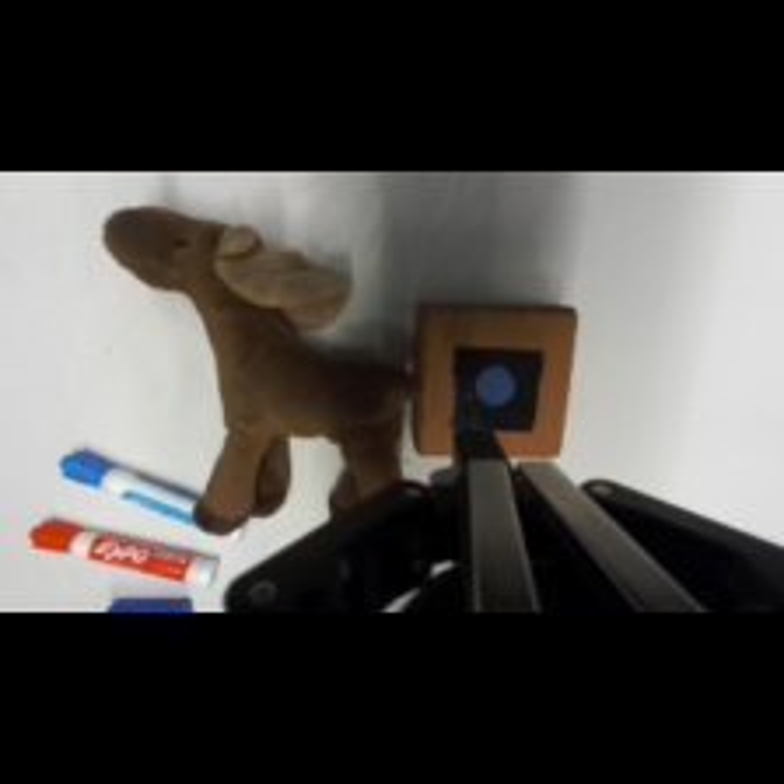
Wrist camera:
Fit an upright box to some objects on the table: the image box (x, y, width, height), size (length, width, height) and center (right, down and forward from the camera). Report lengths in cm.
- brown moose plush toy: [105, 210, 311, 326]; [18.3, 13.5, 7.0]; [-6.1, -1.2, 23.8] cm

